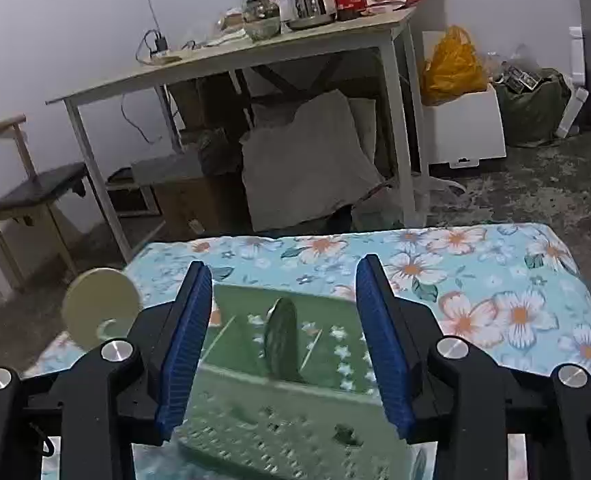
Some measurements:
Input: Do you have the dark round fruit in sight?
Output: No.
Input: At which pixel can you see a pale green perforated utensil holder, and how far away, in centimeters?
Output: (286, 407), 19.1 cm
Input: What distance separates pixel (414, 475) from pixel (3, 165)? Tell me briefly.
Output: About 192.0 cm.
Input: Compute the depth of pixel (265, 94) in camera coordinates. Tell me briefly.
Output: Pixel (265, 94) sits about 213.0 cm away.
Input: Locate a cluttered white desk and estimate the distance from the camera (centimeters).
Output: (258, 52), 96.0 cm
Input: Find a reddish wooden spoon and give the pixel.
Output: No reddish wooden spoon in view, so I can't say.
